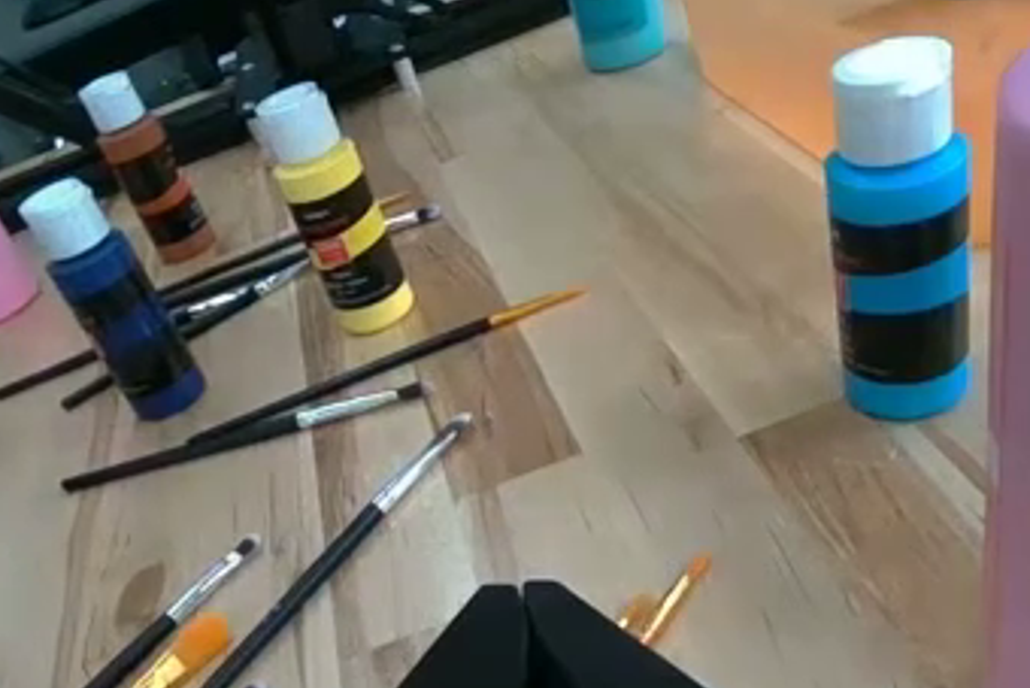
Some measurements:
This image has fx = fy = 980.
Assess: is the yellow bottle @ column 316, row 159 too wide for a finger spread of 0.043 m? no
Considering only horizontal position, should the yellow bottle @ column 316, row 159 be moved right or left to be centred in the frame? right
